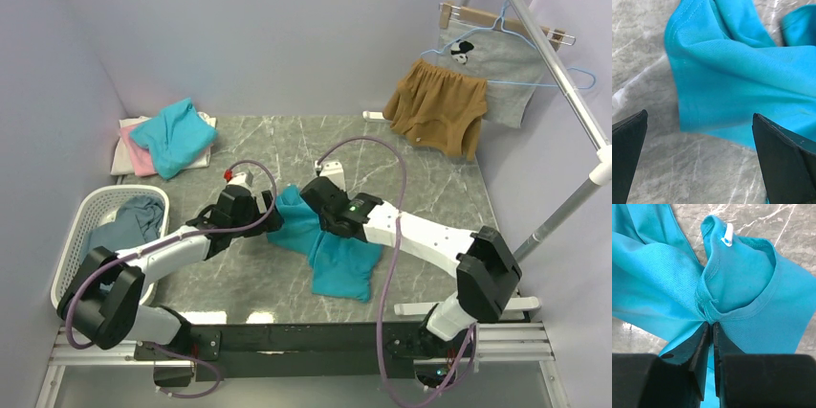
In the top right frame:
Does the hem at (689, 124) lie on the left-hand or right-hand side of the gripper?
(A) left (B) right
(A) left
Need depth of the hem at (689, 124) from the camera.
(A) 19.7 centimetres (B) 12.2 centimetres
(A) 19.7 centimetres
